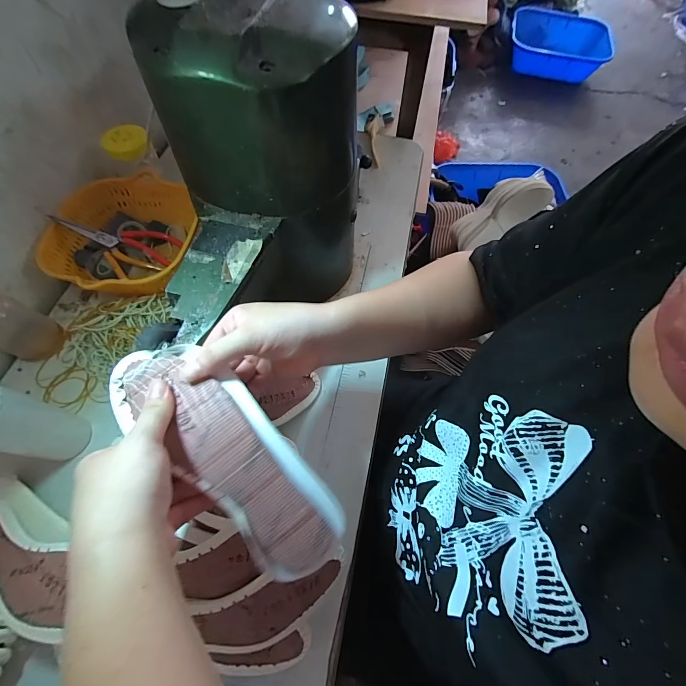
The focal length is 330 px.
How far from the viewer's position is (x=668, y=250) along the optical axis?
0.171 metres

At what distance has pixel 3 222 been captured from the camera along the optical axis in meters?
0.436

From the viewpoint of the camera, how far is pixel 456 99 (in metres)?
1.894

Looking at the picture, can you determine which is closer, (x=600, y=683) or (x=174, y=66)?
(x=600, y=683)

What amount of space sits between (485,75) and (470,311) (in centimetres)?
236.3

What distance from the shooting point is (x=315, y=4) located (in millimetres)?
302

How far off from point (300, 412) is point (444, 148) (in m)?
1.763

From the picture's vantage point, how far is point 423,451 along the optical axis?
31.4 centimetres

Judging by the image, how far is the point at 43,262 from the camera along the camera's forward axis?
449 mm

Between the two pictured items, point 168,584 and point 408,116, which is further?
point 408,116

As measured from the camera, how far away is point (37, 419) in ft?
1.142

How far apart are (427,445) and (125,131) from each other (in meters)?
0.655

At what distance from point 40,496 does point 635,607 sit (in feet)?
1.712

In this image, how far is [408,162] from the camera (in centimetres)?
68.8

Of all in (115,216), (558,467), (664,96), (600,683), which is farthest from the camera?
(664,96)

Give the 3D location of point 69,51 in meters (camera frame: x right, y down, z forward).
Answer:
(-0.394, -0.419, 0.478)

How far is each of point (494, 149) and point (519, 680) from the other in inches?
82.19

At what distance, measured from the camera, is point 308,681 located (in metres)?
0.326

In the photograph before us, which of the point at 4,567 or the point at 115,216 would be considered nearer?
the point at 4,567

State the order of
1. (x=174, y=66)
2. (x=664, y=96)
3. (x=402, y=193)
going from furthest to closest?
1. (x=664, y=96)
2. (x=402, y=193)
3. (x=174, y=66)

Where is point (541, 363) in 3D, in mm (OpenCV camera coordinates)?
(123, 12, 206)

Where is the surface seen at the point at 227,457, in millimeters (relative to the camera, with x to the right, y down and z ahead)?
(-87, 86, 251)

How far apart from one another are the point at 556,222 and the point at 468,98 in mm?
2168
